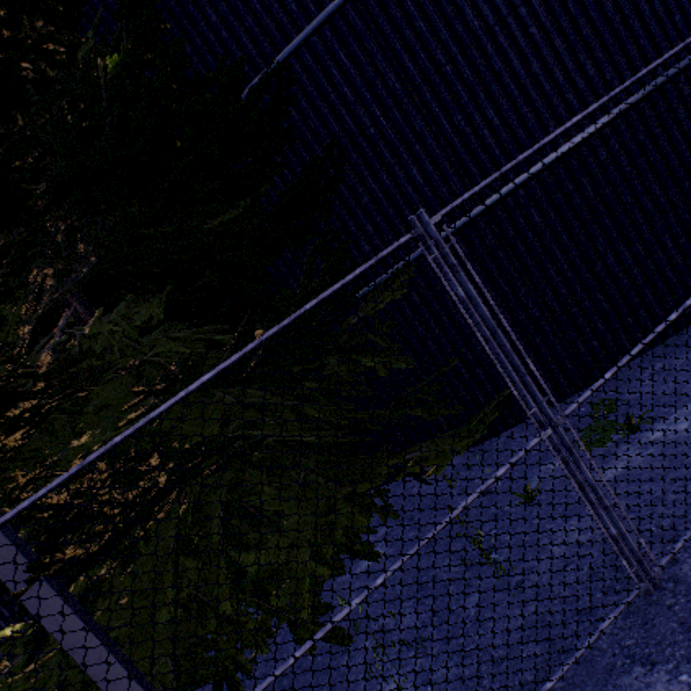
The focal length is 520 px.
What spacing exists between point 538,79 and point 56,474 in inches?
279

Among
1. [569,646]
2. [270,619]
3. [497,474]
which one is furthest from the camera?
[270,619]

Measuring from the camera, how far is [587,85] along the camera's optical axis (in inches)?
280

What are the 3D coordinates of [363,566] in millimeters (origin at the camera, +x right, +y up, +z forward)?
(247, -2996, 6709)

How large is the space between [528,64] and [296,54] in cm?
298

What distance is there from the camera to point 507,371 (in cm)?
346

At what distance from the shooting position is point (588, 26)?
7094mm

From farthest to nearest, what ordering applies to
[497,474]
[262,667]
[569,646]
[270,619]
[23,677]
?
[262,667] → [270,619] → [23,677] → [569,646] → [497,474]

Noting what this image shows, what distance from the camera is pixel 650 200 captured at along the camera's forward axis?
721 centimetres

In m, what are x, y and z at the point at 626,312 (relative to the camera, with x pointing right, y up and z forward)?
(3.90, 0.40, 7.34)

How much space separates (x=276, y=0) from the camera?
7356 millimetres

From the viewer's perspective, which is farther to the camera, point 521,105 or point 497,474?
point 521,105

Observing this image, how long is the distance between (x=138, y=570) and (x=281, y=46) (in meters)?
6.67

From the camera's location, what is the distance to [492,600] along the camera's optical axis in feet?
14.9

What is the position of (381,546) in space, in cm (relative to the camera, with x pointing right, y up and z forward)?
(50, -280, 691)

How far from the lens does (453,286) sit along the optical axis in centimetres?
342

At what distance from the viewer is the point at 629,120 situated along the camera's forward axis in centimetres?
716

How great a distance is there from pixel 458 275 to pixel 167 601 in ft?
11.7

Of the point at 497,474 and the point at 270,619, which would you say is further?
the point at 270,619

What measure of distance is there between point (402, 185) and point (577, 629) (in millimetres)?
5801

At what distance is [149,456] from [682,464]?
461 cm

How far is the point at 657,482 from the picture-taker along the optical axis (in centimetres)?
467

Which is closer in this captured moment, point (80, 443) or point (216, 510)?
point (80, 443)
